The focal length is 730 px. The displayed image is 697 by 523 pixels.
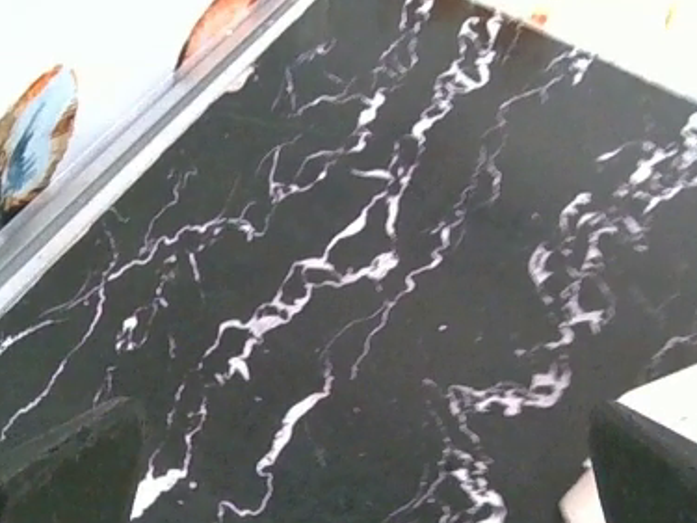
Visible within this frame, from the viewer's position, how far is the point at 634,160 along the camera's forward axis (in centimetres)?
45.9

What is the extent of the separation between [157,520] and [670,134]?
1.282 ft

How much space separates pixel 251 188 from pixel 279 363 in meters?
0.110

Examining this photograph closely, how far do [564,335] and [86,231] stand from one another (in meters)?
0.255

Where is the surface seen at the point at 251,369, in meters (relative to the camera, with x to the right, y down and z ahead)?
(-0.046, 0.052, 0.347)

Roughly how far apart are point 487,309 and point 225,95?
20.6 cm

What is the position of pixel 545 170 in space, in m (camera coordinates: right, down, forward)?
(0.120, -0.055, 0.446)

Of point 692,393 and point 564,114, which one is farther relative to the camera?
point 564,114

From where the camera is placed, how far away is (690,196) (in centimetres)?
44.7

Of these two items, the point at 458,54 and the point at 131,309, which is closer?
the point at 131,309

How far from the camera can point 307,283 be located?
1.244ft

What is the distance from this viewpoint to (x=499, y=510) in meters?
0.318

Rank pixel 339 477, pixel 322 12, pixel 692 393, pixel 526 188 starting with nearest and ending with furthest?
pixel 692 393
pixel 339 477
pixel 526 188
pixel 322 12

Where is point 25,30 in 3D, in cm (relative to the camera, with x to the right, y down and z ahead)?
(-16.1, -11.4, 37.6)

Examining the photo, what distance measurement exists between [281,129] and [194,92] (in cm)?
7.2

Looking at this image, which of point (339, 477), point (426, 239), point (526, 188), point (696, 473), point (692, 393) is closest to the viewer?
point (696, 473)

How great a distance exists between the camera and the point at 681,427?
0.280 metres

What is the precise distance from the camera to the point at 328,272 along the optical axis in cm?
38.4

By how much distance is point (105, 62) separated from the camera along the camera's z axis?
44.6cm

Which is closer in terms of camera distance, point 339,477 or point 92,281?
point 339,477

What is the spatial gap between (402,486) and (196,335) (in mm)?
122

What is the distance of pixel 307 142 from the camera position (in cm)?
43.7

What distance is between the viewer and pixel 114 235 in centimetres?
38.4
